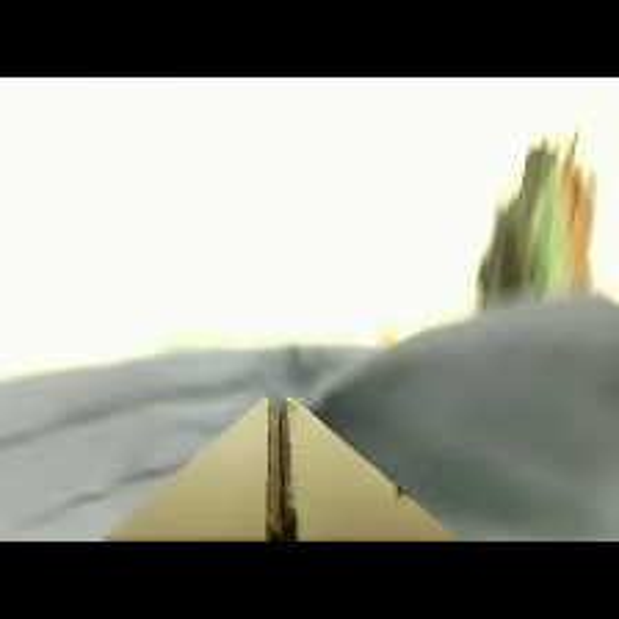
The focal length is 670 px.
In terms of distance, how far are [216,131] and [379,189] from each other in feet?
0.620

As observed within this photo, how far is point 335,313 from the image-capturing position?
0.503 m

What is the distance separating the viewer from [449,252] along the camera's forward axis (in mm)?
642

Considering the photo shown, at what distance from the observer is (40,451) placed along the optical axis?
323 mm

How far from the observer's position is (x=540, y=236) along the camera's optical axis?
0.733 m

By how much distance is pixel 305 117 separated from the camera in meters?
0.447

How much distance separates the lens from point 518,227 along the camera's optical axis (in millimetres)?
718

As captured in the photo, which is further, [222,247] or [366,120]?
[366,120]

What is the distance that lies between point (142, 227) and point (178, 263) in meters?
0.033

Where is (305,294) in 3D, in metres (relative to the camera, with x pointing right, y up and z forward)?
(0.012, 0.018, 0.470)

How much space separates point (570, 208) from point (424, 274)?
1.082 ft

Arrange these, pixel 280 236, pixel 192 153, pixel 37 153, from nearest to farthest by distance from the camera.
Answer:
pixel 37 153
pixel 192 153
pixel 280 236

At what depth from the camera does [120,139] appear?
33.0 cm

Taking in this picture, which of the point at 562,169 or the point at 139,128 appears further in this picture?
the point at 562,169

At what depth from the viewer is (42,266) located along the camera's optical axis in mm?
307

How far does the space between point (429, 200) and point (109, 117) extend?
0.352 metres

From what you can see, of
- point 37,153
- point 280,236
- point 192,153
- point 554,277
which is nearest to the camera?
point 37,153

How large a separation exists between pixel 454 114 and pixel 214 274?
0.350 m

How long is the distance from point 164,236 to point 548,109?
2.107 feet

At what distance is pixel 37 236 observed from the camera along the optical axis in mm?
303

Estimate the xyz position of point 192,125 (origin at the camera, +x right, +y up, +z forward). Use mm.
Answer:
(-53, 108, 366)

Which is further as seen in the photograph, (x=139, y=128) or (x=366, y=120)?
(x=366, y=120)

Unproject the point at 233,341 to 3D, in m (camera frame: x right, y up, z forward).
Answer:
(-0.034, -0.013, 0.417)
